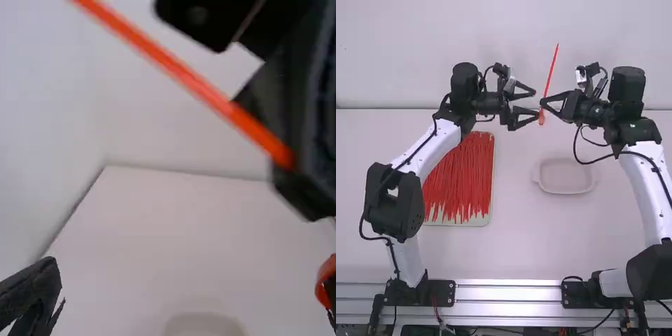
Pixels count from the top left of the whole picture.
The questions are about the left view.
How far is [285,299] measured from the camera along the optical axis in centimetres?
48.5

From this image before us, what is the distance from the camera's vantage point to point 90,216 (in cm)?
68.7

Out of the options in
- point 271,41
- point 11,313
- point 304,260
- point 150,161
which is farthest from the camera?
point 150,161

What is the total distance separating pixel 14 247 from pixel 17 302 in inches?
19.22

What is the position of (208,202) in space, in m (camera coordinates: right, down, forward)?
(0.114, 0.097, 0.762)

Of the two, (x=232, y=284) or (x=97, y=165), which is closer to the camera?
(x=232, y=284)

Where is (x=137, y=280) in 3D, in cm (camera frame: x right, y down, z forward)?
(-5.7, 21.2, 51.9)

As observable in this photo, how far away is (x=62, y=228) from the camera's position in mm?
650

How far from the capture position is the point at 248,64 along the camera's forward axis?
0.730 meters

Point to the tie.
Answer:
(186, 70)

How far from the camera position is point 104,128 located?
875mm

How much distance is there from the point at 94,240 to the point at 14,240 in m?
0.161

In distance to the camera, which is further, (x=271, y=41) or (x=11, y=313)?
(x=271, y=41)

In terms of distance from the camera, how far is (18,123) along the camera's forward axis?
487 mm

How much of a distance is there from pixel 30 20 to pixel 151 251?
49.0 cm

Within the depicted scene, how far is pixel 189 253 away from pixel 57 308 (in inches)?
10.33

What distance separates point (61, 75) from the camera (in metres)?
0.613

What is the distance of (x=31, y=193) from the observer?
1.764 feet
